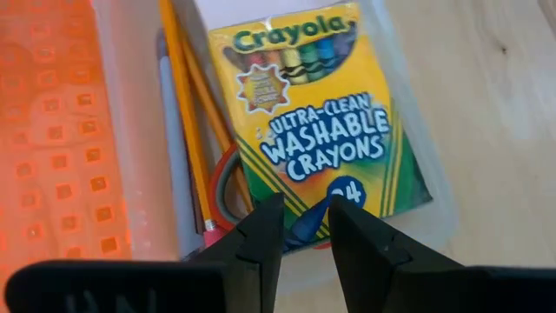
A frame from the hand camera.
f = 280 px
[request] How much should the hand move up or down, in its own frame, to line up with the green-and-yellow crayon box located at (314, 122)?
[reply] Go 3.1cm up.
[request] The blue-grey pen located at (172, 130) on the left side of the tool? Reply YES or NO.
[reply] YES.
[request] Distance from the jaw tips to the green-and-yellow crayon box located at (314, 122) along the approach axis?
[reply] Close to 1.6cm.
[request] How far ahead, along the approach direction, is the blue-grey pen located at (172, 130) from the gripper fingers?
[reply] About 5.2cm along the axis.
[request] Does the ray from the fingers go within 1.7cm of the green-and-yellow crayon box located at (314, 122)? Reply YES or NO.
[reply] NO.
